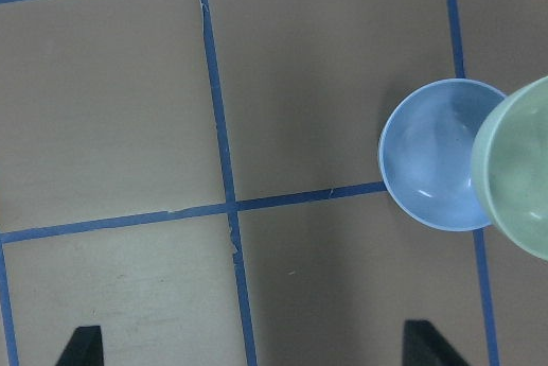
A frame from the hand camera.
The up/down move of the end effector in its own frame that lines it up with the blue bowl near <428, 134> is 4.4 centimeters up.
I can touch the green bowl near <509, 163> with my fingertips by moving 24.4 centimeters right, 2.2 centimeters up and 27.3 centimeters forward.
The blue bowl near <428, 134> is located 38.1 centimeters from the end effector's fingertips.
